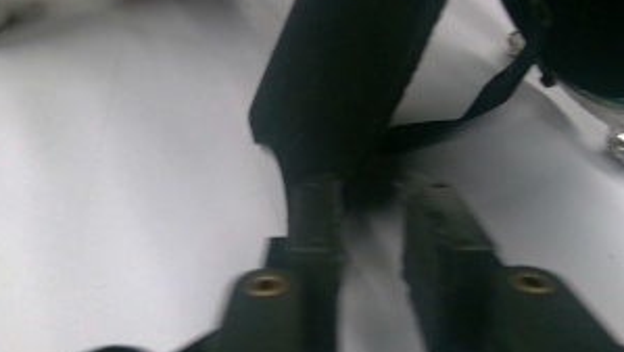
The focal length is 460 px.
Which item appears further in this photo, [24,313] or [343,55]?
[24,313]

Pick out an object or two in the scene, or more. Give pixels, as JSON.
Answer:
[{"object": "thin black cord", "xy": [474, 107]}]

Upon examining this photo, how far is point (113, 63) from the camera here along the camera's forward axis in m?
0.21

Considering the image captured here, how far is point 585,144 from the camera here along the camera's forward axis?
14.9 centimetres

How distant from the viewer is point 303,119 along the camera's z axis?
12.9cm

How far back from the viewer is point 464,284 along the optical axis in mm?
73

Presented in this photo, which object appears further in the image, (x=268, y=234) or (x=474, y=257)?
(x=268, y=234)

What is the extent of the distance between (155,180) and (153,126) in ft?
0.09

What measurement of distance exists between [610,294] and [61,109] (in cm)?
21.1

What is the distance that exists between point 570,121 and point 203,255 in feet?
0.44

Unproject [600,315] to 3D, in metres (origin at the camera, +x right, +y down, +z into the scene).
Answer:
(0.076, 0.037, 0.115)

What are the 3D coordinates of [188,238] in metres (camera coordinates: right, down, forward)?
(-0.039, 0.020, 0.147)

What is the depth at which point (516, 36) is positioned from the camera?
0.606 feet

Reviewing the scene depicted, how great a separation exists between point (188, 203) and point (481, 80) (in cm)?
11.8

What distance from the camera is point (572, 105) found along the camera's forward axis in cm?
16.0

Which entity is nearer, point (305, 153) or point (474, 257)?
point (474, 257)

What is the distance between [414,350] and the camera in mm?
117

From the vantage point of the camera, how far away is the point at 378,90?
0.10 meters
